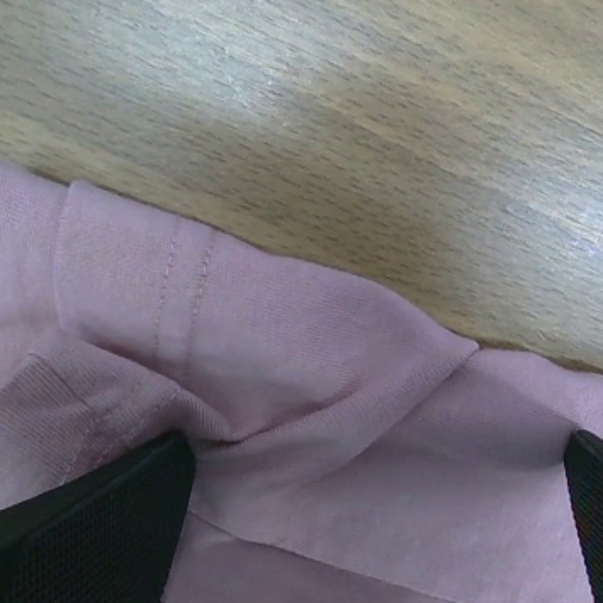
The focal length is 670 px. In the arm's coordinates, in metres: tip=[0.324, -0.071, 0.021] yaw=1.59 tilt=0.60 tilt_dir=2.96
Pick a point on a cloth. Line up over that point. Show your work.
Cloth: pixel (376, 602)
Going straight down, the gripper lands at: (372, 446)
Gap right in the image ≈ 0.000 m
Gap up in the image ≈ -0.041 m
Image right, in the arm's axes = (cos(yaw), sin(yaw)) = (cos(1.59), sin(1.59)) = (-0.019, 1.000)
Image up, in the arm's axes = (-sin(yaw), cos(yaw)) = (-1.000, -0.019)
Move = gap right × image right + gap up × image up = 0.000 × (-0.019, 1.000) + (-0.041) × (-1.000, -0.019) = (0.041, 0.001) m
Goal = tip + move = (0.324, -0.071) + (0.041, 0.001) = (0.365, -0.070) m
Length of the move = √(0.041² + 0.001²) = 0.041 m
Lined up before moving (within 0.02 m)? 0.041 ≥ 0.02, so no
